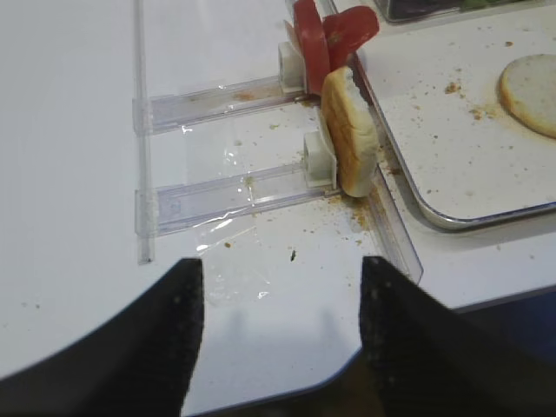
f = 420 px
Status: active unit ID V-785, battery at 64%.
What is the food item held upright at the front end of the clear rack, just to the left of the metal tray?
A slice of bread
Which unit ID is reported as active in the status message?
The active unit ID is V-785.
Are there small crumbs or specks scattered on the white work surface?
Yes, there are.
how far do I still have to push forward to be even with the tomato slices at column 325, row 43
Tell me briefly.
Approx. 0.236 m.
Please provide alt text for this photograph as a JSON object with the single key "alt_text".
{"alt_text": "A bread slice and red pieces beside a clear rack on a white surface, with a metal tray to the right and dark gripper fingers in the foreground."}
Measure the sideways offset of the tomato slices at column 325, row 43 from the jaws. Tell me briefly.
For the tomato slices at column 325, row 43: 0.036 m right.
